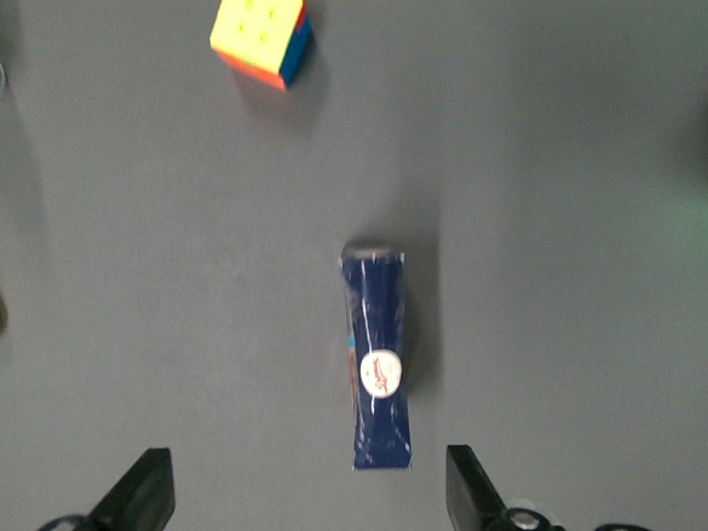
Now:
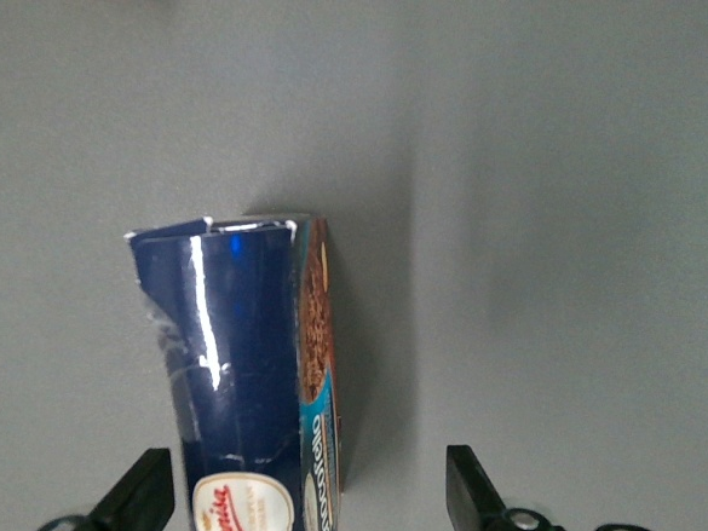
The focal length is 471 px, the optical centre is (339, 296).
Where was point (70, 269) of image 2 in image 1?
[241, 257]
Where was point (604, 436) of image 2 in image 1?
[572, 363]
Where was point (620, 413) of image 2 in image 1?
[582, 348]
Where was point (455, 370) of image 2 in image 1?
[478, 321]
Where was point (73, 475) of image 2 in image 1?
[230, 391]
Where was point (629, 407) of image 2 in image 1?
[588, 344]
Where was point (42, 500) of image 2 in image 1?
[209, 407]
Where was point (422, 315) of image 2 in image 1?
[458, 285]
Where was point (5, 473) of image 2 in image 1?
[186, 389]
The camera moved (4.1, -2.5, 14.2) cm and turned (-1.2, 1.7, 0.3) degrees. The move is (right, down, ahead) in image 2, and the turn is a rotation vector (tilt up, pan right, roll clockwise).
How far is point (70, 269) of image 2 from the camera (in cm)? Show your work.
In image 1: (241, 257)
Lens distortion: small
Without the rotation = (241, 257) rotated by (1.2, -1.7, -0.3) degrees = (226, 247)
Disparity in x = 226 − 70 = 156 px
Pixels from centre = 226 − 339 = -113 px
Depth = (focal length × move right − pixels from centre × move ahead) / disparity = (471 × 4.1 − (-113) × 14.2) / 156 = (1931.1 − (-1604.6)) / 156 = 3535.7 / 156 = 22.7 cm
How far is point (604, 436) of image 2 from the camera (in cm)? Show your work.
In image 1: (572, 363)
Lens distortion: small
Without the rotation = (572, 363) rotated by (1.2, -1.7, -0.3) degrees = (555, 351)
Disparity in y = 351 − 436 = -85 px
Pixels from centre = 351 − 296 = 55 px
Depth = (focal length × move down − pixels from centre × move ahead) / disparity = (471 × (-2.5) − 55 × 14.2) / (-85) = (-1177.5 − 781) / (-85) = -1958.5 / (-85) = 23.0 cm
